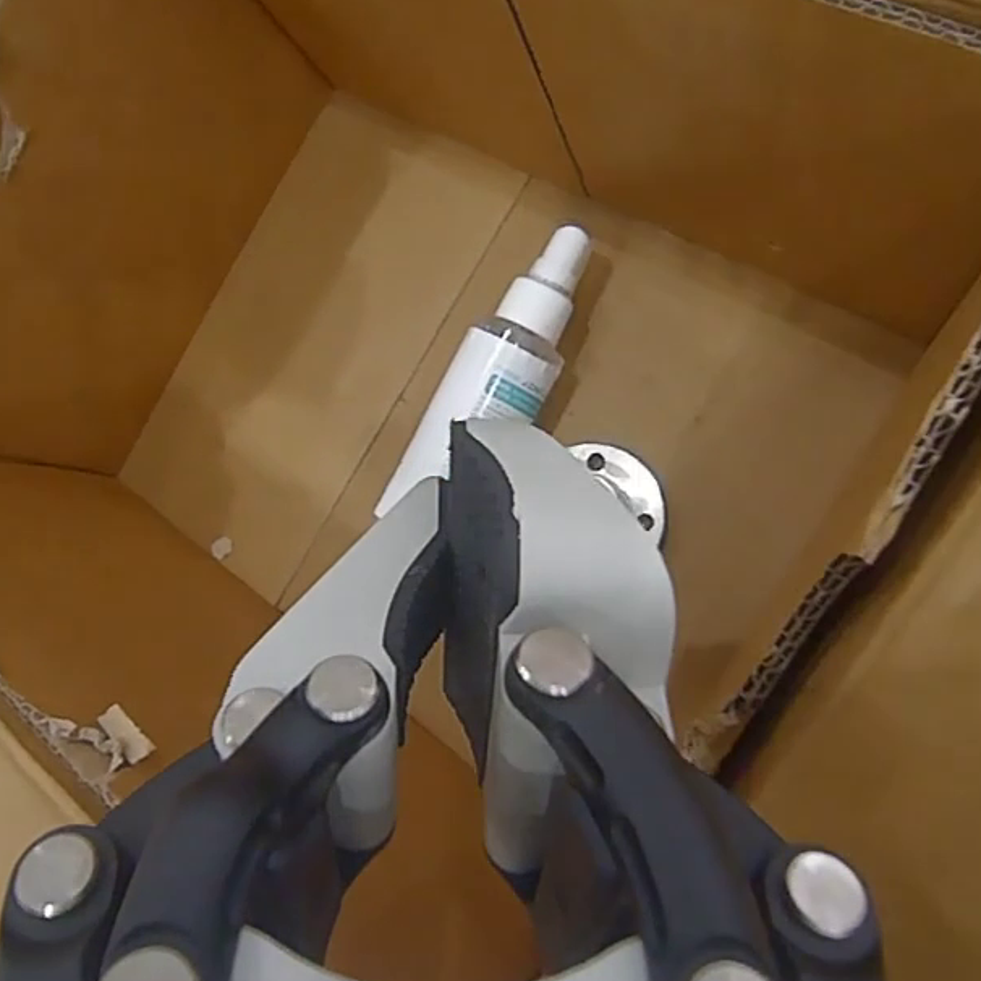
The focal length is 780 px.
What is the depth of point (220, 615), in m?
0.31
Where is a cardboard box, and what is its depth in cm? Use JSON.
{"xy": [94, 172], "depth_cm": 28.5}
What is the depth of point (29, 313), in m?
0.29
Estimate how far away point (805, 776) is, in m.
0.13
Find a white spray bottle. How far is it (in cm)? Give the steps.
Pixel: (505, 368)
Opposite edges: (454, 358), (541, 404)
Size in pixels = sqrt((541 - 454)^2 + (404 - 358)^2) = 98 px
Real size: about 3.7 cm
Depth = focal length * real size / size in pixels = 780 * 3.7 / 98 = 29.4 cm
